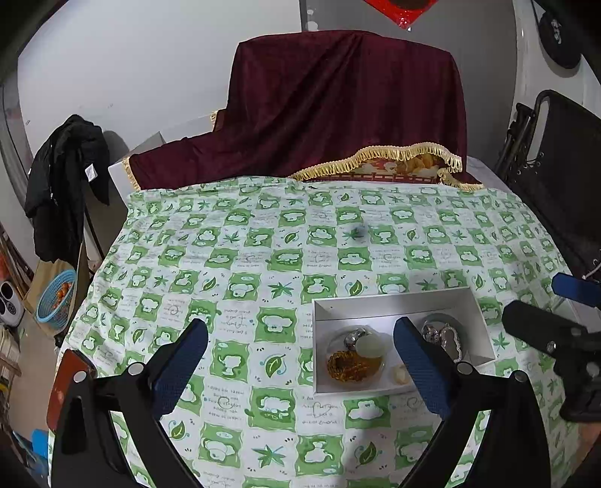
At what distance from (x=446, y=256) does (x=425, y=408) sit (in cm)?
21.7

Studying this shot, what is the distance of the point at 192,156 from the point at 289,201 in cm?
20.8

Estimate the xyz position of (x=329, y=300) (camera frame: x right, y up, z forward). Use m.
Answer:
(0.027, -0.044, 0.222)

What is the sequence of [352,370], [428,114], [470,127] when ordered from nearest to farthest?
[352,370] < [428,114] < [470,127]

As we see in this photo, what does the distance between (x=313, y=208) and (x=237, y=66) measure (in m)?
0.303

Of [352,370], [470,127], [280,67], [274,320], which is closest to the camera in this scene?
[352,370]

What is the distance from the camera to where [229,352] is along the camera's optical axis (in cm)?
22.6

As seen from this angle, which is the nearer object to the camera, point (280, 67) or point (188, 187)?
point (280, 67)

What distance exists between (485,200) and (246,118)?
1.684ft

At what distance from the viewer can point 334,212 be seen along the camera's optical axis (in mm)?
380

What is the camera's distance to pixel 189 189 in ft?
1.363

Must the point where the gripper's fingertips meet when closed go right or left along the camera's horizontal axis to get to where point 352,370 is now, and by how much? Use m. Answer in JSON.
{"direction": "right", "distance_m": 0.048}

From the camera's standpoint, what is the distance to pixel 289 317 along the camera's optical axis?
0.837ft

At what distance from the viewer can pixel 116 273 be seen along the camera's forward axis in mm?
315

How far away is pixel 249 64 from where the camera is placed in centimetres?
29.0

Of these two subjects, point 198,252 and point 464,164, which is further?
point 464,164

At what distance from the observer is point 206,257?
0.330 m

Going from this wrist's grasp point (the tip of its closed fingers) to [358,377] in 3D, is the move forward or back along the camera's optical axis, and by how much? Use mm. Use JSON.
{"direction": "forward", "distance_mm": 60}

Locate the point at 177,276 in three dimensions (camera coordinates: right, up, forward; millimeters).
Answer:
(-181, -30, 304)

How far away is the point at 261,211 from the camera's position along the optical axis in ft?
1.298

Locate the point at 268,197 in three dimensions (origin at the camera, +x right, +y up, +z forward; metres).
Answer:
(-0.061, 0.109, 0.421)

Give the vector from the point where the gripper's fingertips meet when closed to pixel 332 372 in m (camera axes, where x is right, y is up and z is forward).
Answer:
(0.030, -0.076, 0.066)

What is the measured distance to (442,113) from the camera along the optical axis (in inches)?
12.39

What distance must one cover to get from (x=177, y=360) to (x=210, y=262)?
0.259 metres

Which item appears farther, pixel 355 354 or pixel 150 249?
pixel 150 249

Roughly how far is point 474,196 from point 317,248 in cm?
38.5

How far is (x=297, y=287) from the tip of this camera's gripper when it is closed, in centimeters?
15.2
